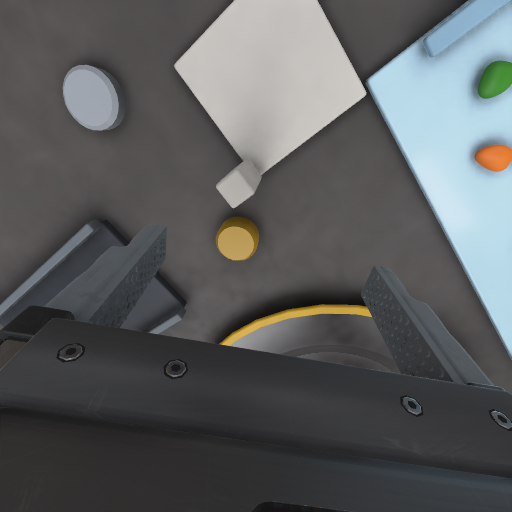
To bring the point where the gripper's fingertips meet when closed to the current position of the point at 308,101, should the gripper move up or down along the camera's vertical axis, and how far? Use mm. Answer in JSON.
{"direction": "up", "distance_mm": 109}

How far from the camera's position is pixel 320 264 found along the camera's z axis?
254mm

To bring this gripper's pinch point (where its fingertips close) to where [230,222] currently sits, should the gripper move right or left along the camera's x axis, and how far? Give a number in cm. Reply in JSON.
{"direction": "left", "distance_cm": 2.8}

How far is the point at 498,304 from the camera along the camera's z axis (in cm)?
24.4

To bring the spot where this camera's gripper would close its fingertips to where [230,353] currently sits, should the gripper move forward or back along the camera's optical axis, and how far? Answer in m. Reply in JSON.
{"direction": "back", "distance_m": 0.090}

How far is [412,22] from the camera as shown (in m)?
0.175

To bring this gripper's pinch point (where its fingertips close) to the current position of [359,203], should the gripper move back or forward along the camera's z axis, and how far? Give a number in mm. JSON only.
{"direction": "forward", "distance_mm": 74}

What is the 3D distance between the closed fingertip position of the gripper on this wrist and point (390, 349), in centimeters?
7.1

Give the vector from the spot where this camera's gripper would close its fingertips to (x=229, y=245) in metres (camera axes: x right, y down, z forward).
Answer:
(-0.029, -0.012, 0.083)

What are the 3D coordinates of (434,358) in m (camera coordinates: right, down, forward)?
(0.061, 0.035, 0.096)

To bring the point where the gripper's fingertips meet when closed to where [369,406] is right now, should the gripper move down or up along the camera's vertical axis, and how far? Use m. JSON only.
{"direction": "down", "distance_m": 0.028}

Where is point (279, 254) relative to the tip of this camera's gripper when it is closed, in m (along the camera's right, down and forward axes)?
(0.014, -0.005, 0.101)

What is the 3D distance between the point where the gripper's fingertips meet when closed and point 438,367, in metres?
0.087

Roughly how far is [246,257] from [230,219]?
3.5 cm

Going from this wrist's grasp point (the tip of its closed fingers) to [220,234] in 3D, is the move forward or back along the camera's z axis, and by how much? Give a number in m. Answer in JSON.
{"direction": "forward", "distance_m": 0.079}

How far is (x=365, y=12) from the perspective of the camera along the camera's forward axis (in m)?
0.175

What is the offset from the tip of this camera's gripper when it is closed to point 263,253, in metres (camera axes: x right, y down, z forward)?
(0.000, -0.006, 0.103)

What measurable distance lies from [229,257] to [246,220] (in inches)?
1.37

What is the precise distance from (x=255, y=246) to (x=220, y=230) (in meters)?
0.032

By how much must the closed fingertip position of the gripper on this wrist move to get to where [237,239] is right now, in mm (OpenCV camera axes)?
(-22, -17, 80)
